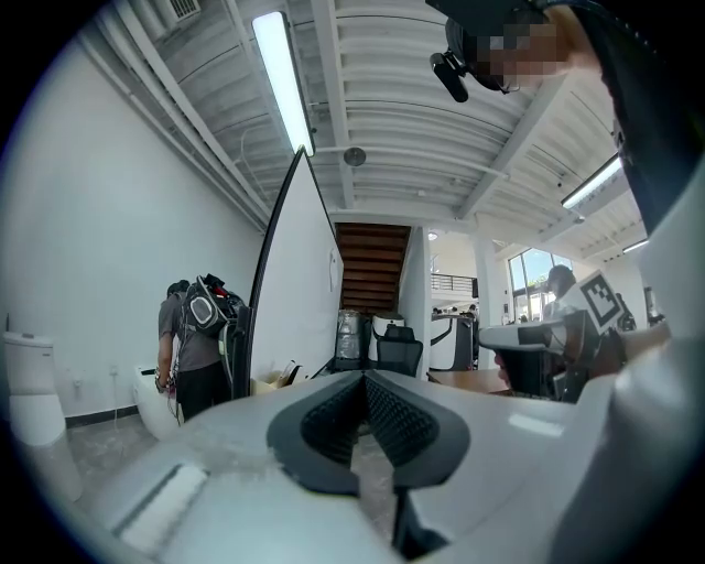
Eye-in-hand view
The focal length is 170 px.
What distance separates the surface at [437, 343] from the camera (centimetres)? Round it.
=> Somewhere near 215 centimetres.
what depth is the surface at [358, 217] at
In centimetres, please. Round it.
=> About 235 centimetres.
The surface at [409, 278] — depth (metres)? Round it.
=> Close to 2.97 metres.
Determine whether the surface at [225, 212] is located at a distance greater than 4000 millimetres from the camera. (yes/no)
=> no
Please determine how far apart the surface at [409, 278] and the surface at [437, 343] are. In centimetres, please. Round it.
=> Roughly 126 centimetres.
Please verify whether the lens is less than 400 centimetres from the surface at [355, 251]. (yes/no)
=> yes
